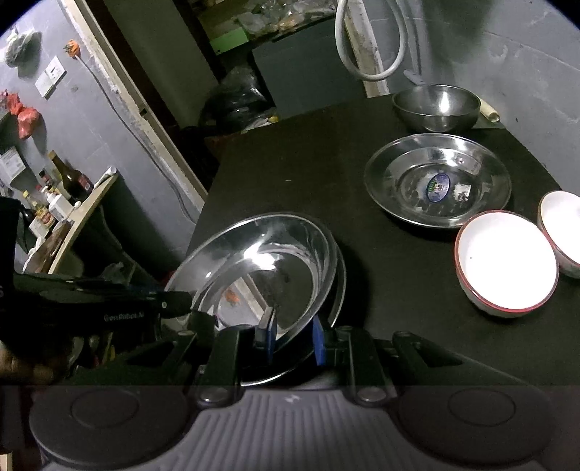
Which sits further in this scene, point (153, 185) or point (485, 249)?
point (153, 185)

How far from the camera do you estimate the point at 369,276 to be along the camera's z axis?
0.22m

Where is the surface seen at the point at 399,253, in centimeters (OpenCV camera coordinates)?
(9.0, 0.3, 22.4)

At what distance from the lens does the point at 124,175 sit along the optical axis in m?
0.85

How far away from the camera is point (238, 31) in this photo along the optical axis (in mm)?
1244

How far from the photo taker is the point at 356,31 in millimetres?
518

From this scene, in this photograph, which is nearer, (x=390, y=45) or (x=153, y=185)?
(x=390, y=45)

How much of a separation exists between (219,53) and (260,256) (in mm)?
1767

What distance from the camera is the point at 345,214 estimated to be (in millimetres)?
275

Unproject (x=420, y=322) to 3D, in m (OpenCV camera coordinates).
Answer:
(0.092, 0.053, 0.180)

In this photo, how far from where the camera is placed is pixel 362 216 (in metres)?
0.27

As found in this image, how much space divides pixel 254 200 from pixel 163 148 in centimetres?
66.5

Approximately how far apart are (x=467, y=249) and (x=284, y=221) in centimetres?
15.0

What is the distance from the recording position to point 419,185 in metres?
0.26

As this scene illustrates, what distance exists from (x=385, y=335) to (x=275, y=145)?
1.178 ft

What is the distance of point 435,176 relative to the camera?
0.851 feet

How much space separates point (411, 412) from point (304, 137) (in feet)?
1.42

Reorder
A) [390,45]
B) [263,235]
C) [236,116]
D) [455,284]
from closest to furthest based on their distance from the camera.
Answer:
[455,284] → [263,235] → [390,45] → [236,116]

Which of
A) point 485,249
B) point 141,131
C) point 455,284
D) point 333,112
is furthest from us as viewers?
point 141,131

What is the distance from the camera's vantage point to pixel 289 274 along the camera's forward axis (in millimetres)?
218

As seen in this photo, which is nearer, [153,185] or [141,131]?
[141,131]

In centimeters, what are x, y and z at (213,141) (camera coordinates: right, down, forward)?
(-53.0, -70.8, 159.5)

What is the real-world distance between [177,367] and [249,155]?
0.43m
